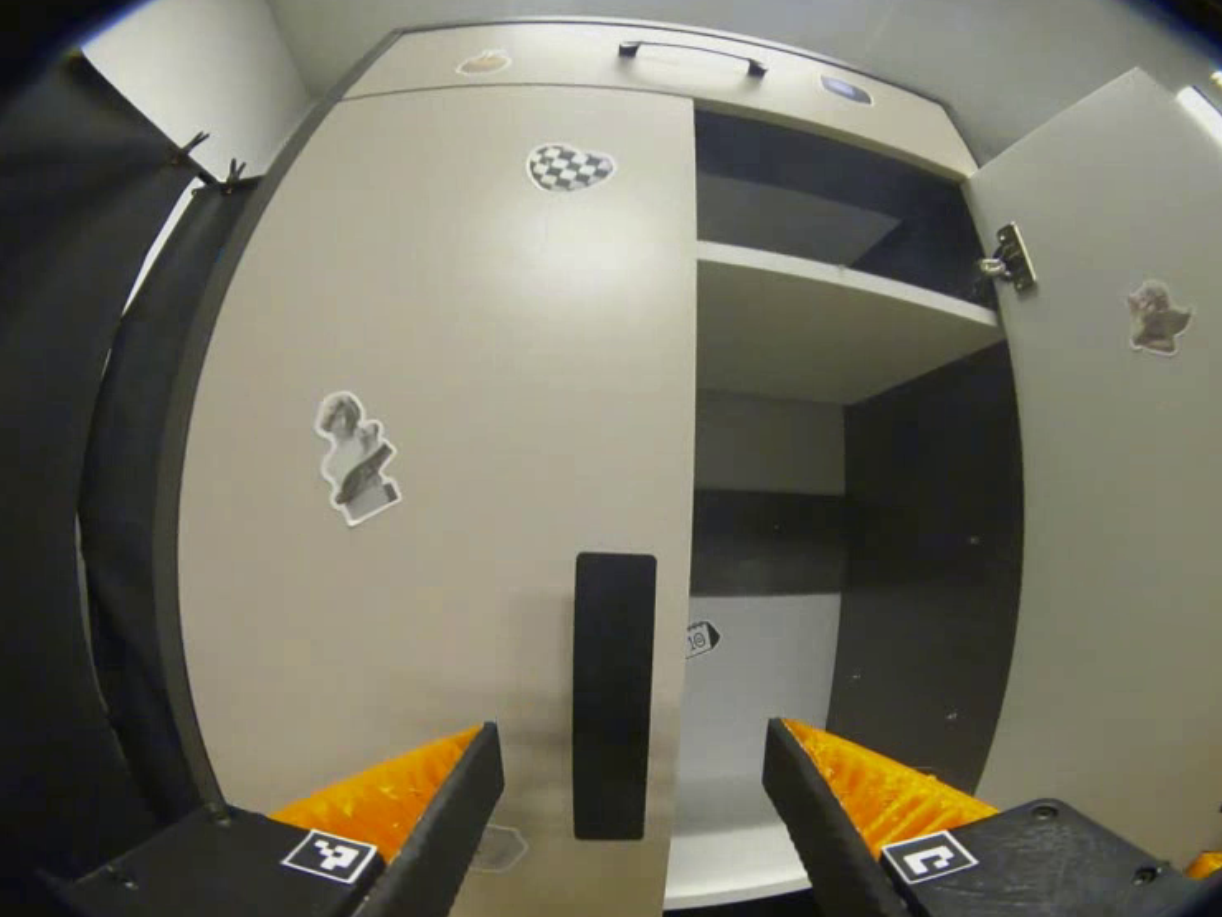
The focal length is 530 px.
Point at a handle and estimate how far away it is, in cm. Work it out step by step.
Pixel: (611, 693)
Opposite edges: (572, 695), (652, 698)
Size in the image = √((652 - 572)² + (698 - 695)²) = 80 px
True size ≈ 2.9 cm
Distance = focal length · true size / size in the image = 530 · 2.9 / 80 = 19.2 cm
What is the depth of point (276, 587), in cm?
18.8
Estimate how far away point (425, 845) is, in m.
0.08
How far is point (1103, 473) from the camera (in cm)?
22.3
